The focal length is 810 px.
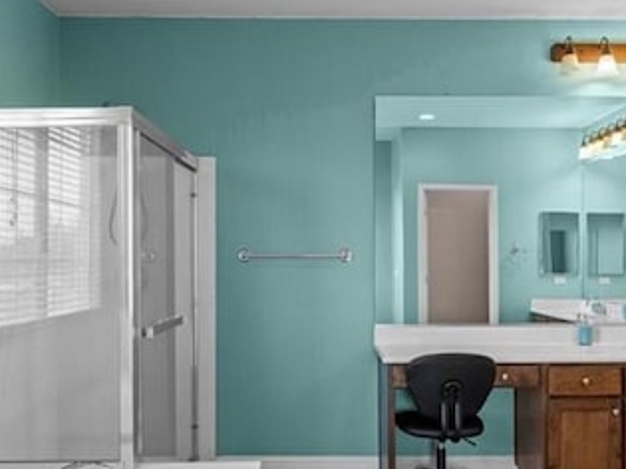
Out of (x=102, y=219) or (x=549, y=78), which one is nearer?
(x=102, y=219)

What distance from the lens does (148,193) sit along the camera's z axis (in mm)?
3096

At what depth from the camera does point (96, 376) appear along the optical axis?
2.79 m

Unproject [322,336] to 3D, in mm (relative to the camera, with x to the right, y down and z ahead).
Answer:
(57, 570, 4470)

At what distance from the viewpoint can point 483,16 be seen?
14.5 ft

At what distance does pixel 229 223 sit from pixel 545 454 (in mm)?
2045

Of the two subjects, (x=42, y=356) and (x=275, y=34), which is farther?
(x=275, y=34)

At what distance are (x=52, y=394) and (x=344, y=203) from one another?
211 cm

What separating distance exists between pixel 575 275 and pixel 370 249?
3.74 ft

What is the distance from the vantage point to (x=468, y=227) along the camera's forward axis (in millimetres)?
4373

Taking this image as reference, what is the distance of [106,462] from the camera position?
9.10 feet

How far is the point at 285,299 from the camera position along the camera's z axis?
176 inches

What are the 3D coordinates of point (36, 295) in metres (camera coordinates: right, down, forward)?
(-0.96, 0.21, 2.81)

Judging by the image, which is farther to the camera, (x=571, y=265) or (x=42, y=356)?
(x=571, y=265)

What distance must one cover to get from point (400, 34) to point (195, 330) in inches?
77.7

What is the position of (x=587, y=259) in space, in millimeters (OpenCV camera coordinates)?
(1522, 138, 4439)

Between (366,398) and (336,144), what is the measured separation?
143 centimetres

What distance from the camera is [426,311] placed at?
442 centimetres

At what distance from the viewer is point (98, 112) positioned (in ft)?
8.97

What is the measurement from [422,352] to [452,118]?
1301 millimetres

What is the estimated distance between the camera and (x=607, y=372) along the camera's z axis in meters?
3.95
